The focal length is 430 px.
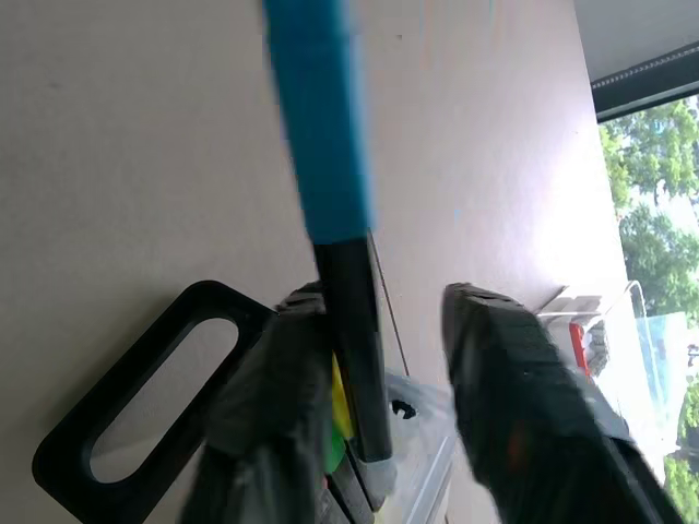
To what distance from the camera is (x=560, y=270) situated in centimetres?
39.0

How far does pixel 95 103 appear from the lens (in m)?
0.150

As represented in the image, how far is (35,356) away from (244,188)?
9.6 centimetres

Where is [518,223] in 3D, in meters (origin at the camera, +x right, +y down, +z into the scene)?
(0.140, -0.032, 0.346)

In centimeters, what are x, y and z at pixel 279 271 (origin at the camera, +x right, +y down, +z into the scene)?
(-2.8, 0.4, 19.0)

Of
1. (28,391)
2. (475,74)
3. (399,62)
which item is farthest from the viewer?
(475,74)

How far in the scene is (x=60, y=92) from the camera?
143 mm

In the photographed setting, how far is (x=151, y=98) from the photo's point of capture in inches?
6.41

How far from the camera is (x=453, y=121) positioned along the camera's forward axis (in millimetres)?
300

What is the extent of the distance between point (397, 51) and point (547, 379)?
25.4 centimetres

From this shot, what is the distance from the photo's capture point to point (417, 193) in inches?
10.36

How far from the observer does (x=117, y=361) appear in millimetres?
139

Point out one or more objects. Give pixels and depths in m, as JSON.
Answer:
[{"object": "holder", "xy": [130, 436], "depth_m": 0.137}, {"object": "blue-ended pen", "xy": [329, 165], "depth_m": 0.056}]

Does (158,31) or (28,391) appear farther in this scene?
(158,31)

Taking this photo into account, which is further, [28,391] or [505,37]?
[505,37]

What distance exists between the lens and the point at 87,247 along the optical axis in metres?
0.143

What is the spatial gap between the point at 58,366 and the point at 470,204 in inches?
10.03

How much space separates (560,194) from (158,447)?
16.22 inches
